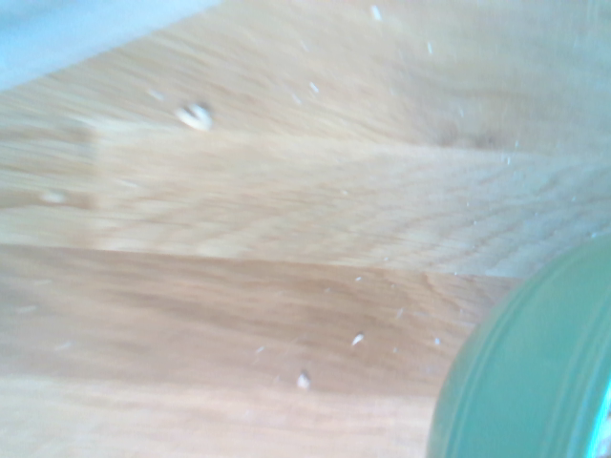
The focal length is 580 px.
What distance separates the surface at (512, 281) from the surface at (142, 322), in millimetres? A rough figure will do. Spell it out.
One hundred forty-one millimetres

Estimate depth: the surface at (512, 281). Measure in millimetres. A rough figure will do. Spell it out.
Two hundred twenty-five millimetres

I want to know how far the surface at (516, 158) is from the camera. Measure in millimetres. A rough figure will do. Spell it out.
Two hundred twenty-eight millimetres

How far is the surface at (476, 134) from the surface at (516, 158), in millimetres? A rough figure will do. Spell it out.
Eighteen millimetres

